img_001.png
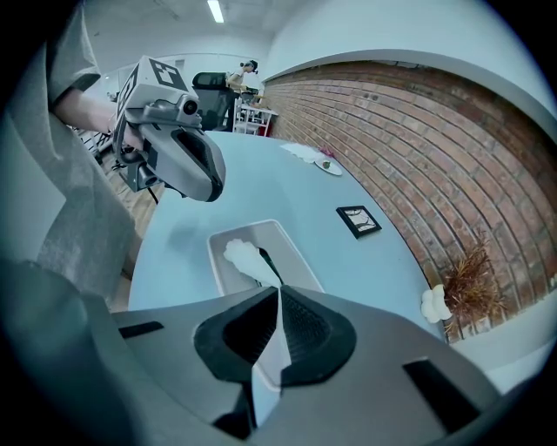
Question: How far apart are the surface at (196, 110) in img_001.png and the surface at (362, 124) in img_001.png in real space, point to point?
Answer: About 32.6 inches apart.

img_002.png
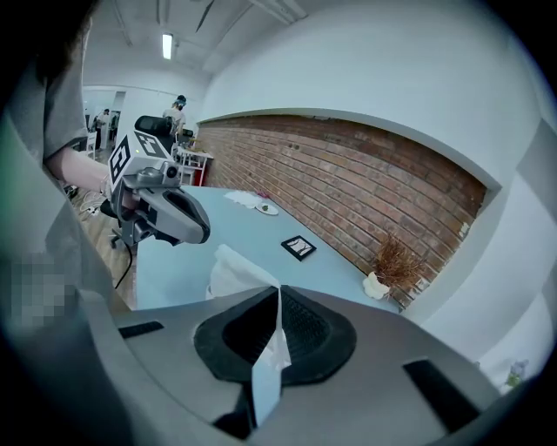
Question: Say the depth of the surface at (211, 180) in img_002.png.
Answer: That's 81.4 inches.

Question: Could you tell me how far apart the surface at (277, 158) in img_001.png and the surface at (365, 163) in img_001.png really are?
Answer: Roughly 18.4 inches.

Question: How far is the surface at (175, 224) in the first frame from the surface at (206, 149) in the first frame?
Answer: Straight line: 7.5 inches.

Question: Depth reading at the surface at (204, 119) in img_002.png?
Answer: Looks like 88.7 inches.

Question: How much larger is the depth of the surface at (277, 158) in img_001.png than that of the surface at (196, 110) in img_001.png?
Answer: My estimate is 16.4 inches.

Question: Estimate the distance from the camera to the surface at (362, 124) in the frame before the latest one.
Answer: I'd say 22.2 inches.

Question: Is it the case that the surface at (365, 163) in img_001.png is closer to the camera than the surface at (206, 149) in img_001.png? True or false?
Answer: false

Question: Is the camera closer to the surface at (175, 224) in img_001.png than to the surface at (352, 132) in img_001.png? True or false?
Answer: true

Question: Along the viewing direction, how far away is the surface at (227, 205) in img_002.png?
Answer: About 26.8 inches.

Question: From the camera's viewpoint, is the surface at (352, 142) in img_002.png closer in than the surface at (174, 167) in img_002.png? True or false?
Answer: false

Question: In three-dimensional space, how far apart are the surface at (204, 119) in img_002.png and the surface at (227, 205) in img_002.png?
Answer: It comes to 119.1 inches.

